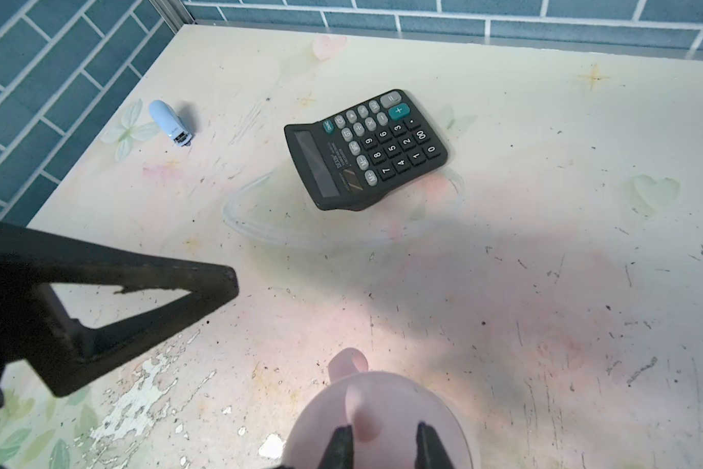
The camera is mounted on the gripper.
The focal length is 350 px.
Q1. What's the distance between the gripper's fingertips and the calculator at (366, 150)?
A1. approx. 0.31 meters

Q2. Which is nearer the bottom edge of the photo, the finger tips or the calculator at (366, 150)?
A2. the finger tips

